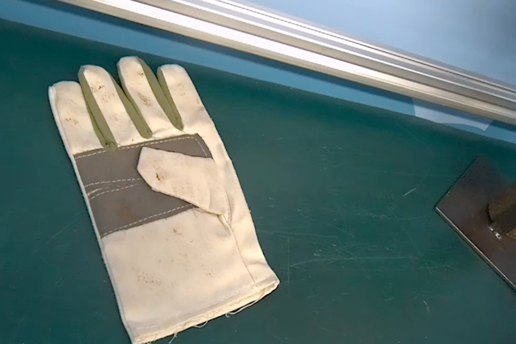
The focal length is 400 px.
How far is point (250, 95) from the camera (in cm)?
42.9
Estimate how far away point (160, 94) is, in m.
0.39
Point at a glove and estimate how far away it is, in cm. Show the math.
Position in the image: (182, 255)
Edges: (114, 81), (208, 320)
Apparent span = √((208 - 114)² + (320 - 81)²) = 257 px
Physical span ≈ 22.5 cm
Distance from the camera = focal length × physical span / apparent span = 400 × 22.5 / 257 = 35.0 cm
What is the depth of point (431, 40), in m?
0.44
